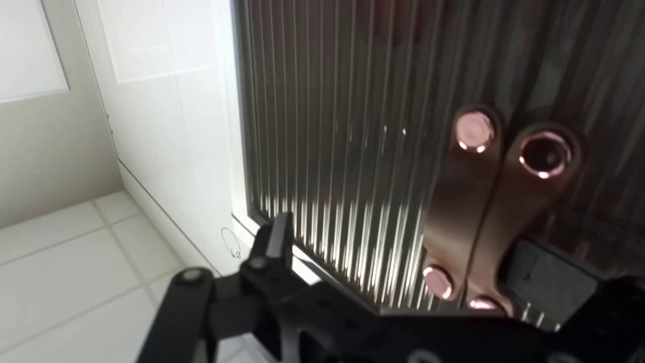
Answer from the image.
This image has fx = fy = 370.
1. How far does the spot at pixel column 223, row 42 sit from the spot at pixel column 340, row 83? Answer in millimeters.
114 mm
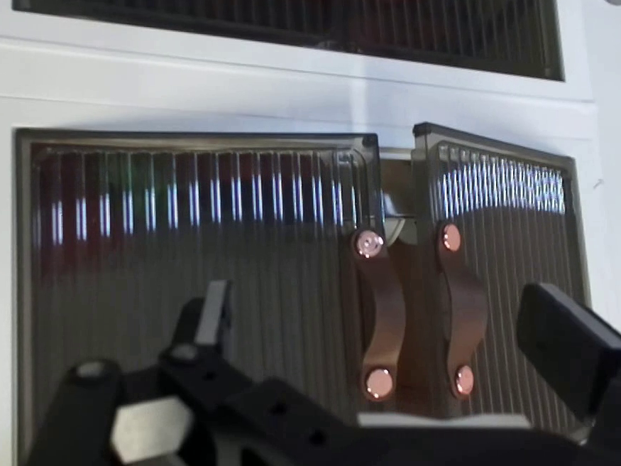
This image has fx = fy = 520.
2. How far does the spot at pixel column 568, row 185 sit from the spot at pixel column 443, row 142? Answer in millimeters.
136 mm
